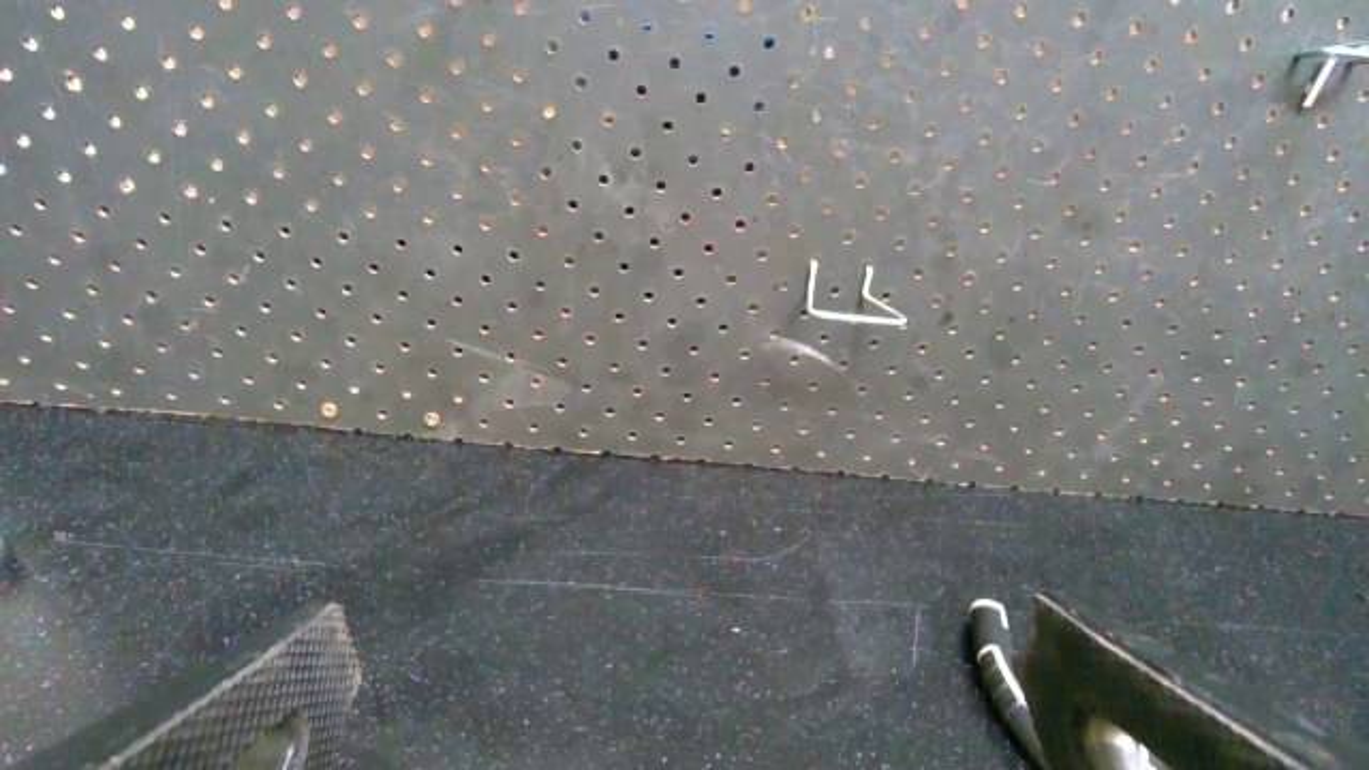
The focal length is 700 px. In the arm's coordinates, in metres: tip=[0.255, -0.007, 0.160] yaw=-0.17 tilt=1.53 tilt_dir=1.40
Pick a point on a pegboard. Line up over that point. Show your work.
Pegboard: at (443, 221)
Going straight down, the gripper lands: below the image
Error right in the image ≈ -0.118 m
Error up in the image ≈ 0.242 m
Image right, in the arm's axes = (cos(yaw), sin(yaw)) = (cos(-0.17), sin(-0.17)) = (0.986, -0.169)
Image up, in the arm's axes = (-sin(yaw), cos(yaw)) = (0.169, 0.986)
Move = error right · image right + error up · image up = -0.118 · (0.986, -0.169) + 0.242 · (0.169, 0.986) = (-0.075, 0.259) m
Goal = tip + move = (0.255, -0.007) + (-0.075, 0.259) = (0.180, 0.252) m
Length of the move = √((-0.075)² + 0.259²) = 0.270 m
Already lined up (within 0.02 m)? 0.270 ≥ 0.02, so no
